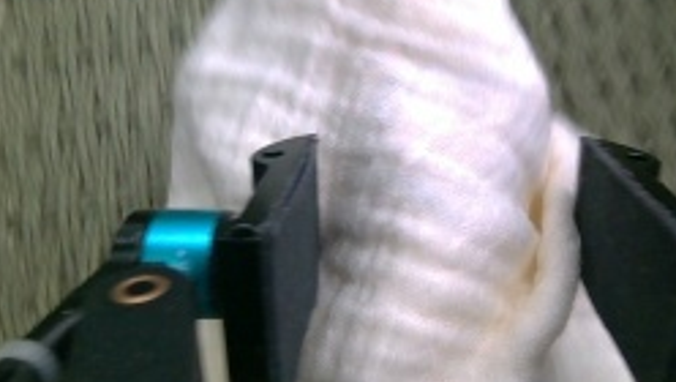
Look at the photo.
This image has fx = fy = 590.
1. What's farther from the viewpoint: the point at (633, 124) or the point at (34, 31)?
The point at (34, 31) sits farther back.
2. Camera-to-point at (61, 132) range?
Around 17.8 cm.
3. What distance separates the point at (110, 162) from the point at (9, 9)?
Best guess: 6.6 cm.
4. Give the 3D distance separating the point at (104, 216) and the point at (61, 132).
Somewhere around 3.1 cm.
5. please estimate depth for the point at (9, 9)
Depth: 19.3 cm.
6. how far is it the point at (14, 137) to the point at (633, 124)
It comes to 17.7 cm.
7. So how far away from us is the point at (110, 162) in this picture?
Roughly 17.3 cm from the viewpoint.
